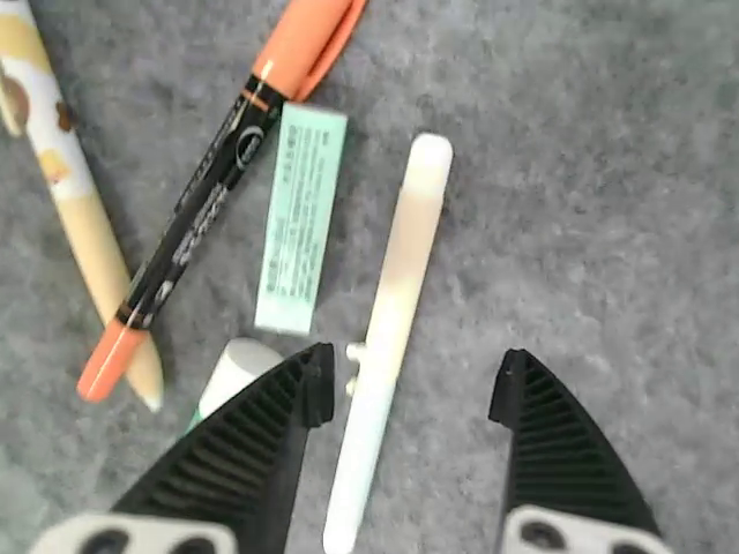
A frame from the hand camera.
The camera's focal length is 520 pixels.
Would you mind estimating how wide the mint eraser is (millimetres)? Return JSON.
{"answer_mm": 16}
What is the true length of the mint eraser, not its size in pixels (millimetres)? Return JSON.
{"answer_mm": 61}
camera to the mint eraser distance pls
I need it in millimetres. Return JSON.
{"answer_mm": 139}
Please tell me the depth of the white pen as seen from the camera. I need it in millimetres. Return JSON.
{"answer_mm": 148}
